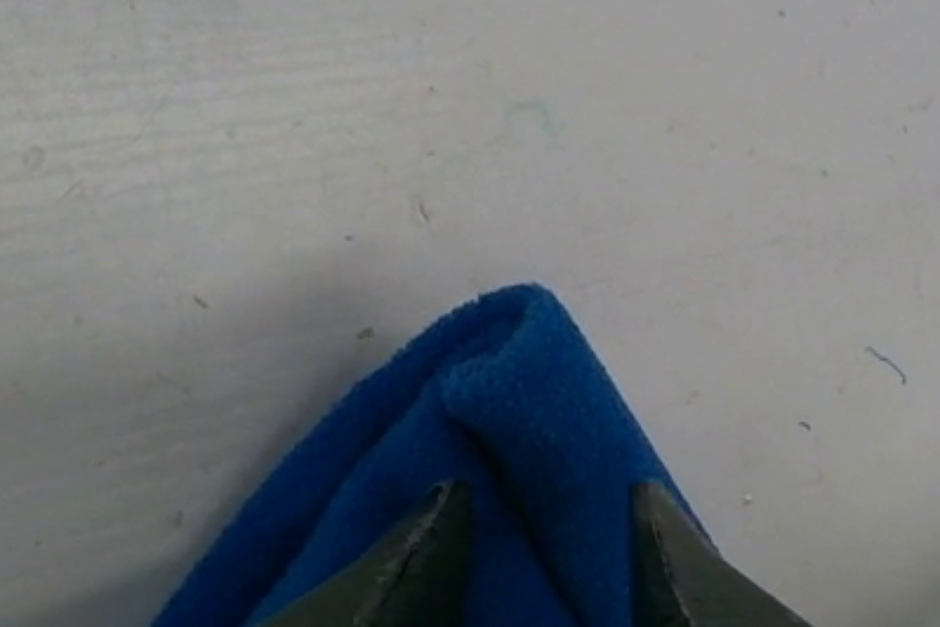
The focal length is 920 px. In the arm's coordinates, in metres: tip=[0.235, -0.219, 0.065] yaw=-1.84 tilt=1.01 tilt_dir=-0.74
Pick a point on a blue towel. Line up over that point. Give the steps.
Blue towel: at (500, 401)
Spot straight below the gripper: (455, 469)
Offset right in the image: about 0.004 m
Offset up in the image: about 0.013 m
Image right, in the arm's axes = (cos(yaw), sin(yaw)) = (cos(-1.84), sin(-1.84)) = (-0.266, -0.964)
Image up, in the arm's axes = (-sin(yaw), cos(yaw)) = (0.964, -0.266)
Move = offset right * image right + offset up * image up = 0.004 * (-0.266, -0.964) + 0.013 * (0.964, -0.266) = (0.011, -0.007) m
Target = tip + move = (0.235, -0.219) + (0.011, -0.007) = (0.246, -0.226) m
Distance to move = sqrt(0.011^2 + (-0.007)^2) = 0.013 m
Lined up before moving (within 0.02 m)? 0.013 < 0.02, so yes
